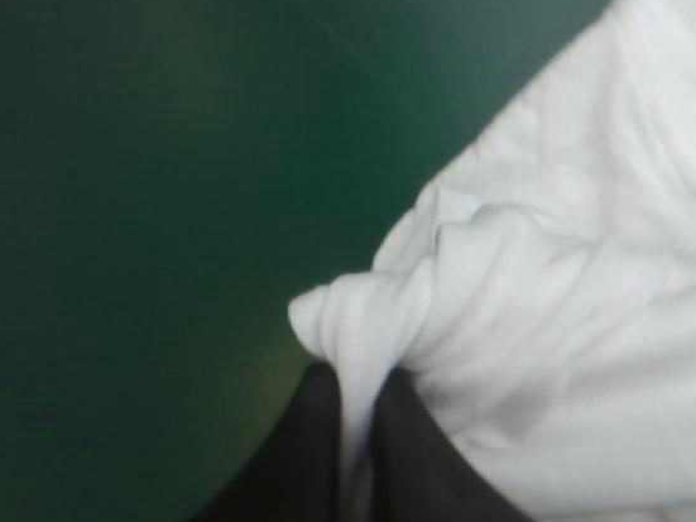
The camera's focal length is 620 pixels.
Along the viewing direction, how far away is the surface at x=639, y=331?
About 12.5 centimeters from the camera.

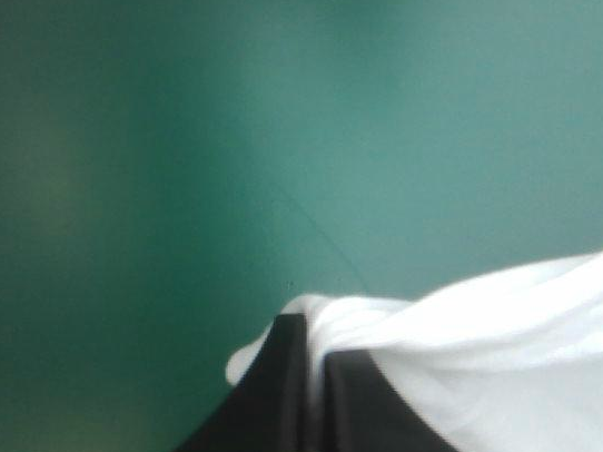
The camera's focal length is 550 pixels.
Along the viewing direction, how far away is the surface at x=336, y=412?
About 8.2 centimeters from the camera.

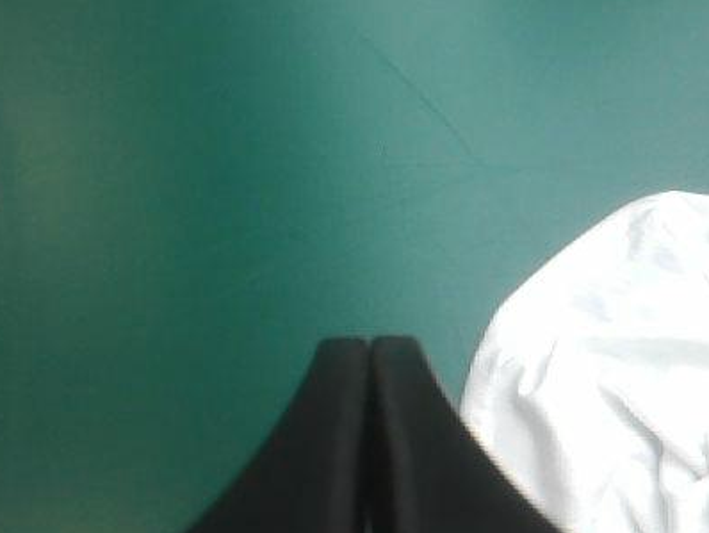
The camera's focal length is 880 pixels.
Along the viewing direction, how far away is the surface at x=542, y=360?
About 39.6 centimeters from the camera.

